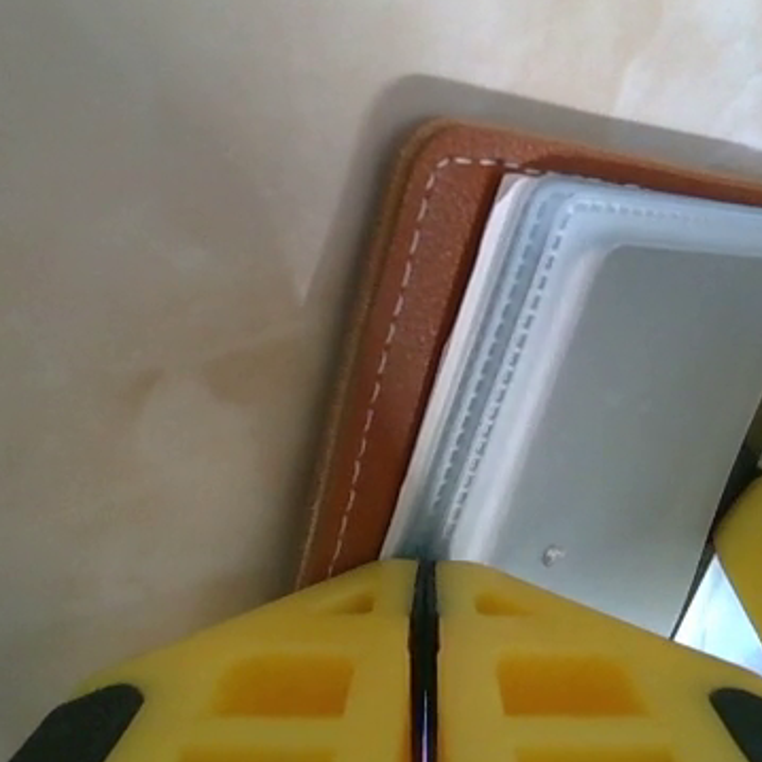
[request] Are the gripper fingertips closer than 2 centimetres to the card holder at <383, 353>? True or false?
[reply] False
